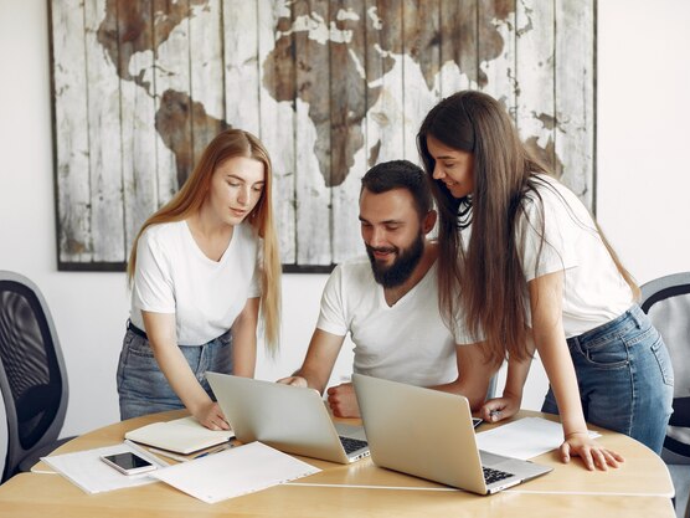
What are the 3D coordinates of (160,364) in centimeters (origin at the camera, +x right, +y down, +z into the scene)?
(-46, 26, 219)

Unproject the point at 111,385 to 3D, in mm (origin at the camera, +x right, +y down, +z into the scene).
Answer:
(-918, 497, 3470)

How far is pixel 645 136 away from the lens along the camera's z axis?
10.0ft

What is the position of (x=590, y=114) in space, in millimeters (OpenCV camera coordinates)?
(843, -495, 3053)

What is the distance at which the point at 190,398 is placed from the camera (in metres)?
2.12

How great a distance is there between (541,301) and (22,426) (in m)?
1.49

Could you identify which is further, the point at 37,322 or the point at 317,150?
the point at 317,150

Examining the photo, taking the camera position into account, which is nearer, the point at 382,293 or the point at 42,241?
the point at 382,293

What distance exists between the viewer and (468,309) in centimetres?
202

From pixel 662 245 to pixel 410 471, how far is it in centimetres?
176

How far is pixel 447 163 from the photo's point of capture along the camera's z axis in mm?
1985

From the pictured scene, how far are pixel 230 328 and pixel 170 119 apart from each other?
1114 millimetres

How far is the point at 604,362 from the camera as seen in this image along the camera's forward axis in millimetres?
1995

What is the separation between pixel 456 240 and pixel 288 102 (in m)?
1.28

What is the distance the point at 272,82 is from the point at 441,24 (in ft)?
2.09

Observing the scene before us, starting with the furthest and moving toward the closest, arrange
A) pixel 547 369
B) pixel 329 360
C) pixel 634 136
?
pixel 634 136 → pixel 329 360 → pixel 547 369

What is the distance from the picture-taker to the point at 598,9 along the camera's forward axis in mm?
3024

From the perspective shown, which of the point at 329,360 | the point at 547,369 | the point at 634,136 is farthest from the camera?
the point at 634,136

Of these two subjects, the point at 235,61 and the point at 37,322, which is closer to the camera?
the point at 37,322

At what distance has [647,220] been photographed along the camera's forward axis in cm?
307

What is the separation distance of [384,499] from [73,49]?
2.43 metres

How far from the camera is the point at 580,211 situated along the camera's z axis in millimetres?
1952

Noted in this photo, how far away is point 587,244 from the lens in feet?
6.36
